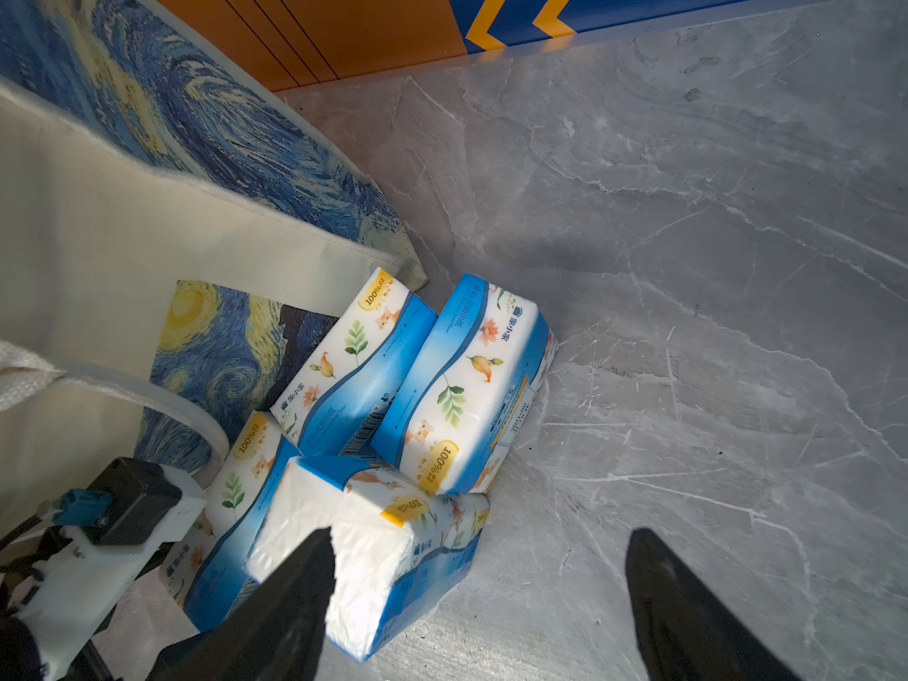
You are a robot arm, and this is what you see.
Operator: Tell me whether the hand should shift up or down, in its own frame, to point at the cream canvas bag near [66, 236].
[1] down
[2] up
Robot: 2
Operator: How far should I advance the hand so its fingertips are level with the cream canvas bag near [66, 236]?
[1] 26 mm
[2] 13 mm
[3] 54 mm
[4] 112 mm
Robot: 4
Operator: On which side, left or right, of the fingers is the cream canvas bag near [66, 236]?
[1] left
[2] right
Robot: 1
